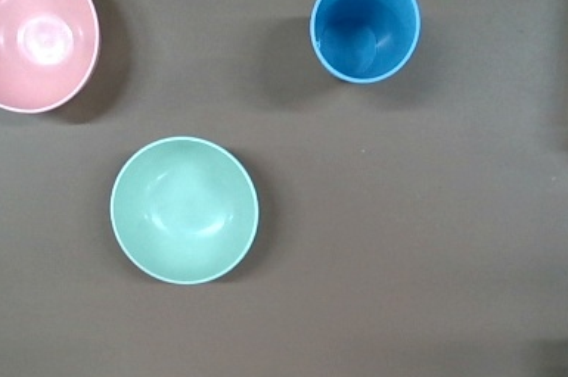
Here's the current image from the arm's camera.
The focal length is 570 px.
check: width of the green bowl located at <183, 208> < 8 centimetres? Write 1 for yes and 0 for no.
0
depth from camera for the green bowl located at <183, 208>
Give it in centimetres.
~56.8 centimetres
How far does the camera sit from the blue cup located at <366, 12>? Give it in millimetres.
~500 millimetres
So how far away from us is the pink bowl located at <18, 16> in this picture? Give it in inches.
~20.6 inches
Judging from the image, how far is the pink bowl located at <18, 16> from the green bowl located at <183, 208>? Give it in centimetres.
~23.1 centimetres
